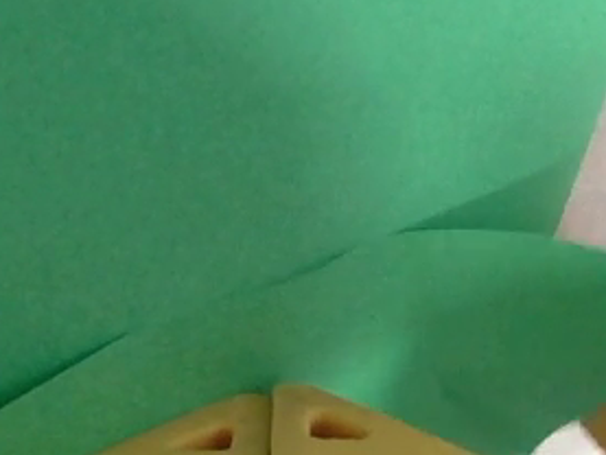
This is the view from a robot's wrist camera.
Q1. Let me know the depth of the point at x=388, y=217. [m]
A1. Around 0.094m

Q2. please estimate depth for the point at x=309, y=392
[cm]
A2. Around 9.4cm

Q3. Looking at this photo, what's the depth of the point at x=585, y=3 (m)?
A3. Around 0.098m

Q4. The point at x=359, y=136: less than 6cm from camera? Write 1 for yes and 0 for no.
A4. 0

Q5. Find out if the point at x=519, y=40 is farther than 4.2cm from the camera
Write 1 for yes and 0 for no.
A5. 1

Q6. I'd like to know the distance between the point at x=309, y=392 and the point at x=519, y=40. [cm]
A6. Around 4.4cm

